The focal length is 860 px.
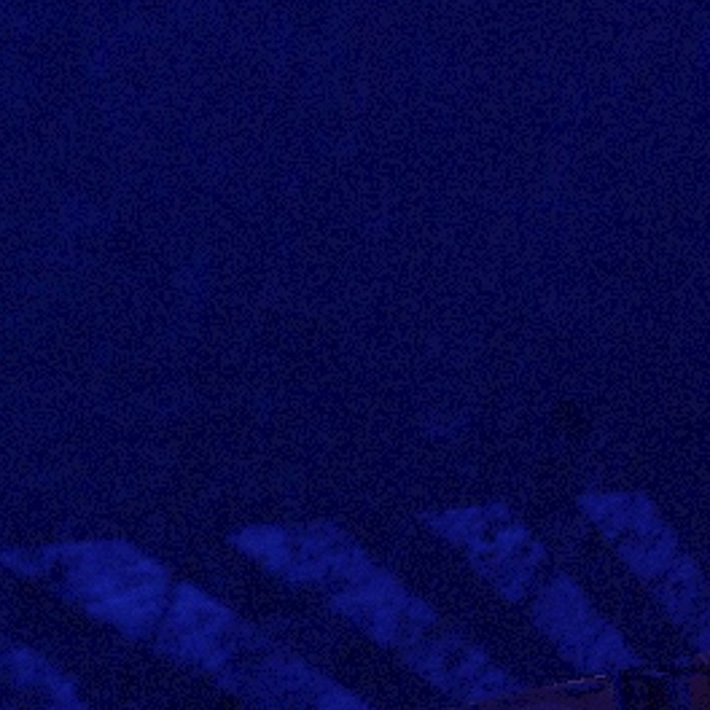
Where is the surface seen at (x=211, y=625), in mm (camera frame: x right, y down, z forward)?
(-289, 567, 2063)

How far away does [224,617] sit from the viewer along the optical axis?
2060 millimetres

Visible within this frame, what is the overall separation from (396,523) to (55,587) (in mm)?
693

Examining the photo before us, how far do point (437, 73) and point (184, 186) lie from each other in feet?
1.53

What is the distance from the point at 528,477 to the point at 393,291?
0.67m

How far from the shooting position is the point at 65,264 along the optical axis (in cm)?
149

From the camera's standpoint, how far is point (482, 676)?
97.1 inches

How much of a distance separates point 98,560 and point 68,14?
3.52 ft

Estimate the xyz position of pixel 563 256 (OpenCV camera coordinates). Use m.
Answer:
(0.44, -0.21, 1.73)

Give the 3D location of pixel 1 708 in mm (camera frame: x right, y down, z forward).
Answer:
(-693, 695, 2033)

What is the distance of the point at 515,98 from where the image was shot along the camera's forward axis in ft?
4.91

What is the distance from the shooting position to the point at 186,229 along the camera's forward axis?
59.2 inches

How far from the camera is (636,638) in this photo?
2588mm

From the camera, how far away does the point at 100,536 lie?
184cm

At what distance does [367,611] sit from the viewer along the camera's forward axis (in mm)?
2184

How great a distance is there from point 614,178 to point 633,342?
17.3 inches

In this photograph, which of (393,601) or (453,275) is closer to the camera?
(453,275)

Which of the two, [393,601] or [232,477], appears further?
[393,601]

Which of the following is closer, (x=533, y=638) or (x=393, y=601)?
(x=393, y=601)

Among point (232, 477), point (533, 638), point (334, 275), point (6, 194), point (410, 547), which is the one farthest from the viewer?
point (533, 638)

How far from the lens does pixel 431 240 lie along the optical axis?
163 cm

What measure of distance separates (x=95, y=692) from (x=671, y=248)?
156 centimetres

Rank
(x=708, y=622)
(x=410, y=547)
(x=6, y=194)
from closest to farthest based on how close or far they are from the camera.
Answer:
(x=6, y=194) < (x=410, y=547) < (x=708, y=622)
